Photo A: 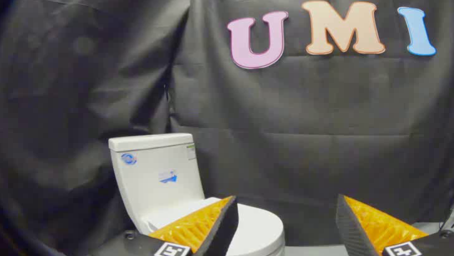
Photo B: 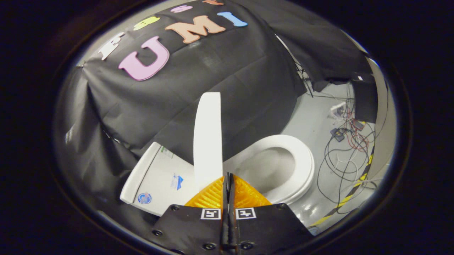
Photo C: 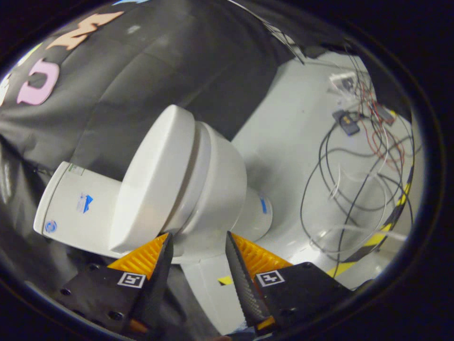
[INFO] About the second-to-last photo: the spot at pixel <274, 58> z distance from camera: 67.9 centimeters
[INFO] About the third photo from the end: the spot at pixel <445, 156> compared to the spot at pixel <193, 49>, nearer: the spot at pixel <445, 156>
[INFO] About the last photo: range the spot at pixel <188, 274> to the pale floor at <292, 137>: 87.7 centimeters
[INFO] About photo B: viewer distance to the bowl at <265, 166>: 43.9 centimeters
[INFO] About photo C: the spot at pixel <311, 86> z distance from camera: 60.7 centimeters
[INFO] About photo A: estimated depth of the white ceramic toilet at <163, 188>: 73.0 centimeters
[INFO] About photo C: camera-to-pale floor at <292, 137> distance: 59.0 centimeters
